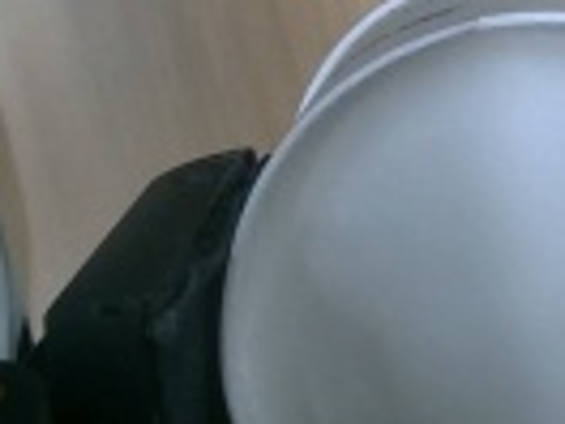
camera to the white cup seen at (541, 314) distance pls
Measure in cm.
It's roughly 7.4 centimetres from the lens.
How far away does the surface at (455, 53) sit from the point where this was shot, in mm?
I'd estimate 70 millimetres.
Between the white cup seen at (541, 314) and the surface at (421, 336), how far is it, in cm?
I'd say 1.0 centimetres.
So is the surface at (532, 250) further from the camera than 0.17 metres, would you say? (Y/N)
N
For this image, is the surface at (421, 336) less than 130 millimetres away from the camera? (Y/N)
Y
